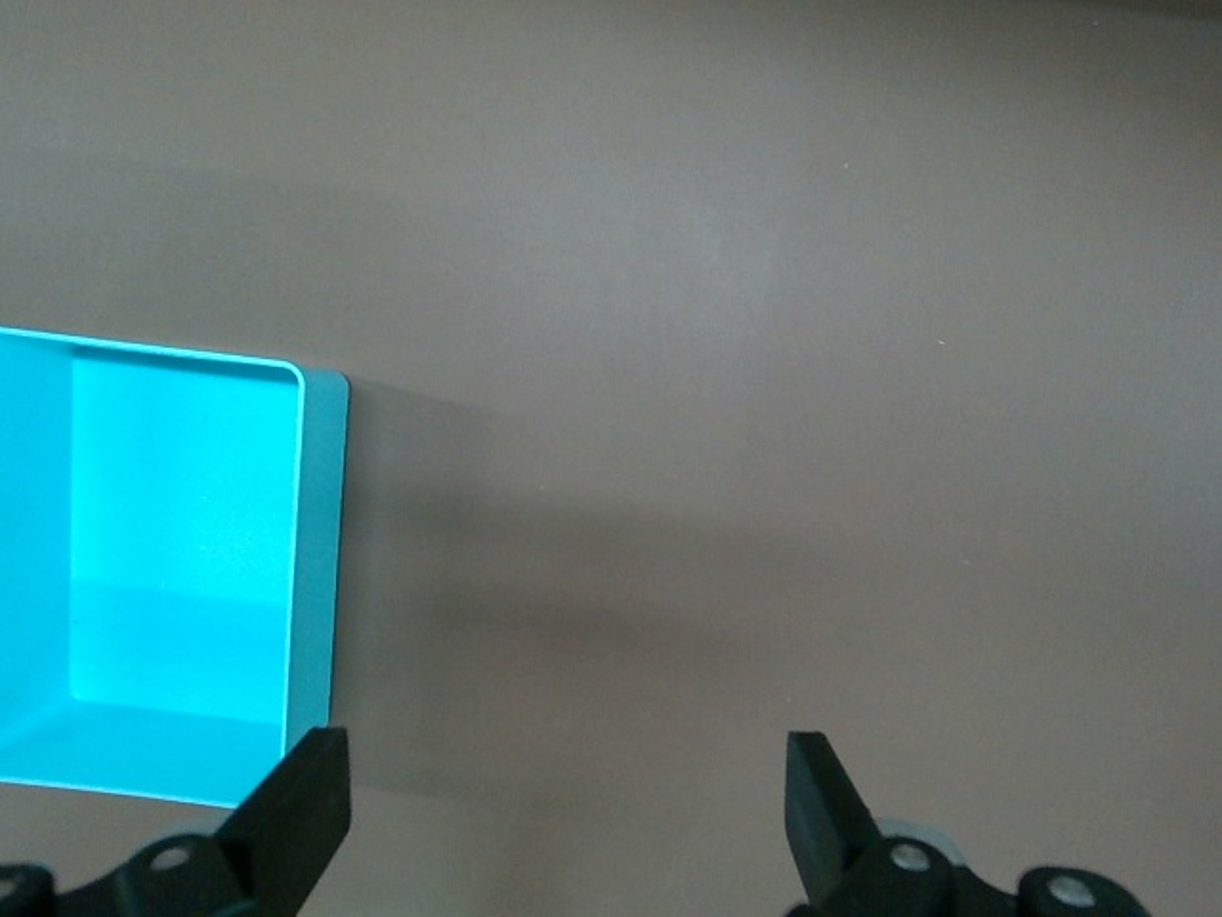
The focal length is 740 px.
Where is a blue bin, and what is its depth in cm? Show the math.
Location: (172, 478)
Endpoints: (148, 795), (175, 350)
Apparent size = sqrt((175 - 148)**2 + (795 - 350)**2) = 446 px
Physical size ~ 33.4 cm
Distance from the camera = focal length * physical size / apparent size = 740 * 33.4 / 446 = 55.4 cm
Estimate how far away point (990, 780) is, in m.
0.614
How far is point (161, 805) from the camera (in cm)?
63.5
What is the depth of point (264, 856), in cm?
11.5
